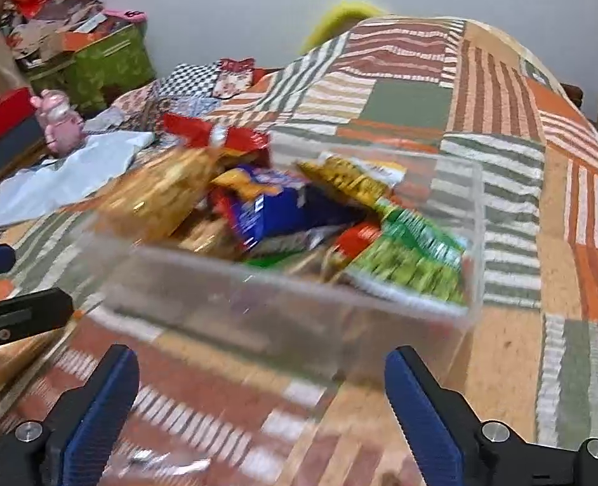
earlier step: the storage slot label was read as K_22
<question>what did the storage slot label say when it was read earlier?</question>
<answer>K_22</answer>
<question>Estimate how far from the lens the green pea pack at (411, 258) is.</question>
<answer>17.6 cm</answer>
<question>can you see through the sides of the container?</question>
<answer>yes, mostly</answer>
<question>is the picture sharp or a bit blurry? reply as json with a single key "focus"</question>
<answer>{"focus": "a bit blurry"}</answer>
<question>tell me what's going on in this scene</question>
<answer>a clear plastic bin full of colorful packets sits on a patterned striped cloth, with gripper fingers showing at the bottom of the view. behind it there's some clutter, including a pink figure and a green box, against a plain wall.</answer>
